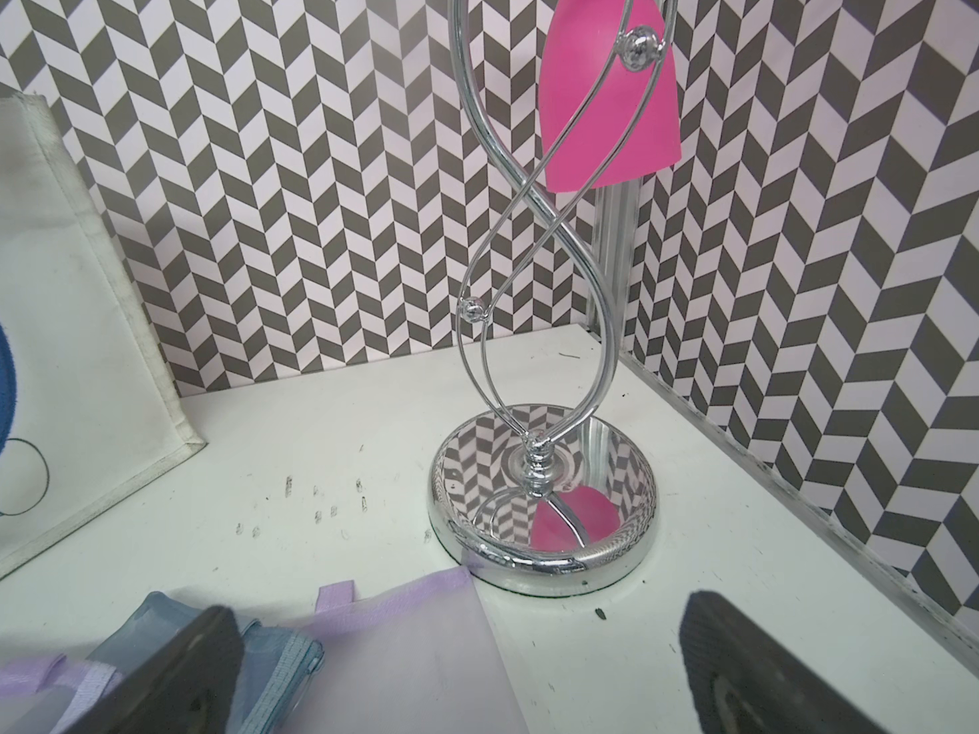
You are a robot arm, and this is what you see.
The remaining forward travel before the fingers are even with the chrome stand at (542, 507) is 14.4 centimetres.
To bring the tool in line with the chrome stand at (542, 507), nudge it right.
